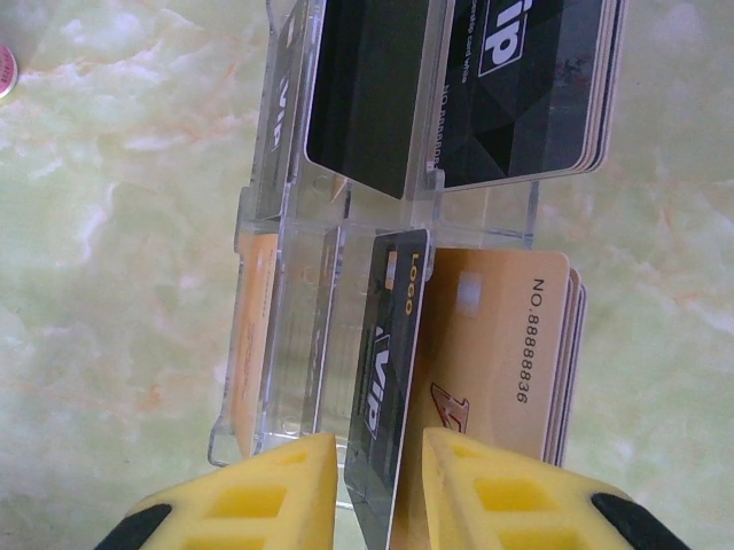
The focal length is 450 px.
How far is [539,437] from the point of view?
84mm

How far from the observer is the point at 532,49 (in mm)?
99

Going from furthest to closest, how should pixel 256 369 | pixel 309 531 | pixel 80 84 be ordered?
pixel 80 84 → pixel 256 369 → pixel 309 531

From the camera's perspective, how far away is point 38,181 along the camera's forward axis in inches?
8.57

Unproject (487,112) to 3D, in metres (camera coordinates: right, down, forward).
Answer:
(0.029, -0.040, 0.109)

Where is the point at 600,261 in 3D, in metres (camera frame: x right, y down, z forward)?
(0.100, -0.006, 0.193)

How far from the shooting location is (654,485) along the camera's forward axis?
19.2 centimetres

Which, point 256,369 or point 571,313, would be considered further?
point 256,369

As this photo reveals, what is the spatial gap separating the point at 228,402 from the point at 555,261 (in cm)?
16.9

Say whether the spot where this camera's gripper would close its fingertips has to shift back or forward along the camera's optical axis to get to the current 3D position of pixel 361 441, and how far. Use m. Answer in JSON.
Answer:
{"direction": "forward", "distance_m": 0.041}

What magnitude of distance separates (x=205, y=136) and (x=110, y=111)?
0.165 feet

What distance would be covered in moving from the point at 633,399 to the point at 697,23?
6.43 inches

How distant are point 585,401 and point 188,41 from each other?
24.6 centimetres

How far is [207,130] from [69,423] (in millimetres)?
159

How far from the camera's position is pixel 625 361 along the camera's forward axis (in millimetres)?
193

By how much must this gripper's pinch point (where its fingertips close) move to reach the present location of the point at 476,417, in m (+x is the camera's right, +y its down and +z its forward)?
(0.022, -0.005, 0.007)

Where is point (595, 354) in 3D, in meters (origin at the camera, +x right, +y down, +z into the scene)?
(0.099, 0.035, 0.194)

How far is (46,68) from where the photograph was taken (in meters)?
0.217

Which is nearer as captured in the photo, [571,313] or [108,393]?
[571,313]

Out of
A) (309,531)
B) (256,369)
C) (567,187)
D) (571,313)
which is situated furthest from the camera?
(567,187)

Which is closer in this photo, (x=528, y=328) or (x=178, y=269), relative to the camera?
(x=528, y=328)

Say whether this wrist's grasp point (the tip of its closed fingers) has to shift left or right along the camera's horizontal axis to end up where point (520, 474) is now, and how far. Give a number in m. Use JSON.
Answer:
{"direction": "right", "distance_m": 0.022}

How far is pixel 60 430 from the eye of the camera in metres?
0.218

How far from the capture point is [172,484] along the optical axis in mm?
213

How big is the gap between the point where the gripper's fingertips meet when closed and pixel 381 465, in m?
0.026

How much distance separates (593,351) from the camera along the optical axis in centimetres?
19.4

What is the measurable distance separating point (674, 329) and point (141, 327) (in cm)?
24.2
